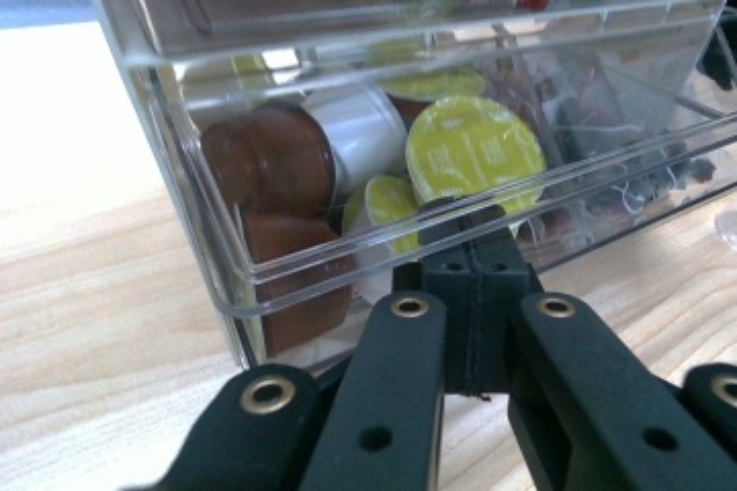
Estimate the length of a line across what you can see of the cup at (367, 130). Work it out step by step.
Physical size ~ 2.8 cm
Endpoints: (331, 144), (400, 118)
Size in the image = sqrt((400 - 331)**2 + (144 - 118)**2) = 74 px
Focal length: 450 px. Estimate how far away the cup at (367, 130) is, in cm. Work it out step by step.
Distance = focal length * physical size / size in the image = 450 * 2.8 / 74 = 17.0 cm
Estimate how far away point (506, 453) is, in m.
0.194
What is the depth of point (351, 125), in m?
0.168
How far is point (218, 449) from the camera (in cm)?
5.2
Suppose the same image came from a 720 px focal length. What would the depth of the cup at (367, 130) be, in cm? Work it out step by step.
Distance = focal length * physical size / size in the image = 720 * 2.8 / 74 = 27.2 cm
